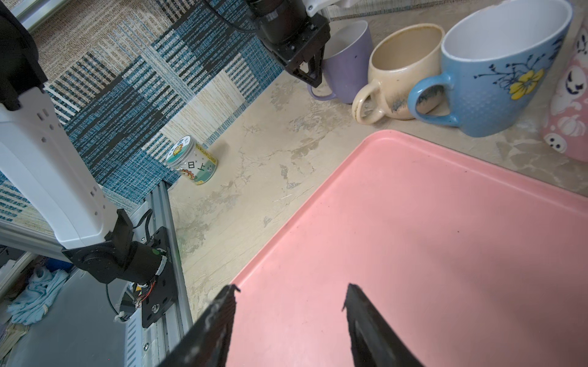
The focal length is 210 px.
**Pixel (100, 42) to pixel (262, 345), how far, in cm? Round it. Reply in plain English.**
About 66 cm.

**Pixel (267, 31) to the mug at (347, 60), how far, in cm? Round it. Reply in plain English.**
About 12 cm.

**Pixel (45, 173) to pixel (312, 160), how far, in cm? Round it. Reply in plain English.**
About 34 cm.

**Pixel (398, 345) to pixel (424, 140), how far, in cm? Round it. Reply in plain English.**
About 28 cm.

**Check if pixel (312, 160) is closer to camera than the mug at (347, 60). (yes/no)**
No

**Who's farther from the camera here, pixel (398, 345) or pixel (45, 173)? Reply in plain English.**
Pixel (45, 173).

